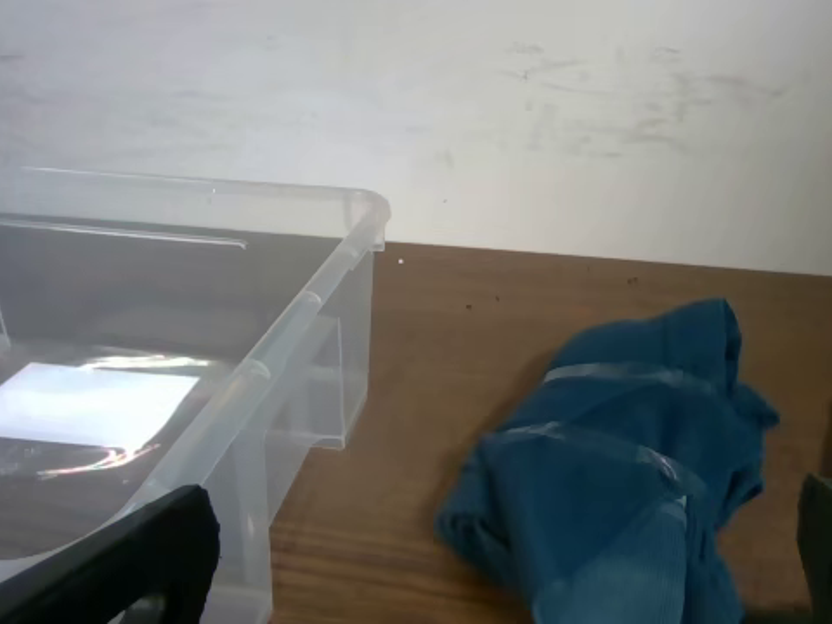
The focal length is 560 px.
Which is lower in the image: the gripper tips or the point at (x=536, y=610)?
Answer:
the point at (x=536, y=610)
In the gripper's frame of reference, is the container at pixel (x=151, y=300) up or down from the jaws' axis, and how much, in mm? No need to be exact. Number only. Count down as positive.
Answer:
87
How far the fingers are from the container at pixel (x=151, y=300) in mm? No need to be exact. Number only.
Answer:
383
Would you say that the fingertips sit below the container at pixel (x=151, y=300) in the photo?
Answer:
yes
